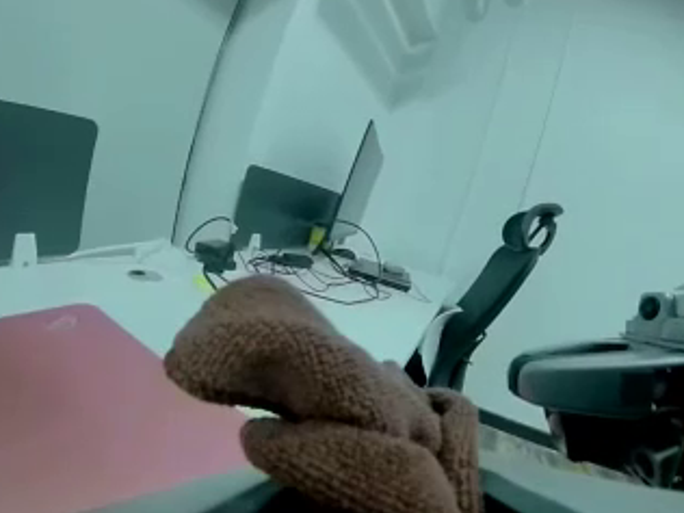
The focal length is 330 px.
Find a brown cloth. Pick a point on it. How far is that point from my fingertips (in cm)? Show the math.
Where the fingertips would meet: at (406, 448), depth ≈ 11.0 cm
Brown cloth: at (371, 444), depth ≈ 6.4 cm
Forward = object depth − fingertip depth = 6.4 − 11.0 = -4.6 cm
Right of the fingertips ≈ -1.1 cm
Down from the fingertips ≈ -2.3 cm
Total distance = √(forward² + right² + down²) = √((-4.6)² + (-1.1)² + (-2.3)²) = 5.3 cm
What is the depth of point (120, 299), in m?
0.414
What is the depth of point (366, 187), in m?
1.196
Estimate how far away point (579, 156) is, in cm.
152.7
